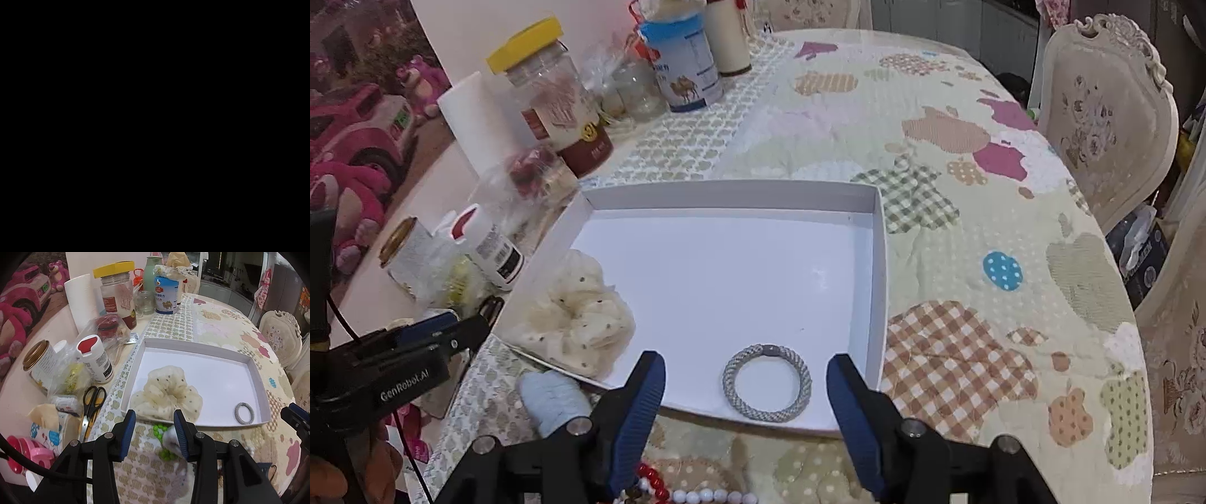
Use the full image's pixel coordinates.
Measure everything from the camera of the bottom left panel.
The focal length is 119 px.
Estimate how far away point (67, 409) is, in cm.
18.9
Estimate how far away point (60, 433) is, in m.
0.15
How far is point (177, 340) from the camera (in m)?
0.30
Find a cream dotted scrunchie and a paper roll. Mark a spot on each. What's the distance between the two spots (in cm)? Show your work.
Cream dotted scrunchie: at (167, 395), depth ≈ 21.3 cm
Paper roll: at (81, 300), depth ≈ 22.4 cm
Gap in the image plane ≈ 33.5 cm
Depth gap = 22.4 - 21.3 = 1.1 cm
Distance = √(gap in the image plane² + depth gap²) = √(33.5² + 1.1²) = 33.5 cm
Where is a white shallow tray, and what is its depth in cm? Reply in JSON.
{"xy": [193, 348], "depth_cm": 30.7}
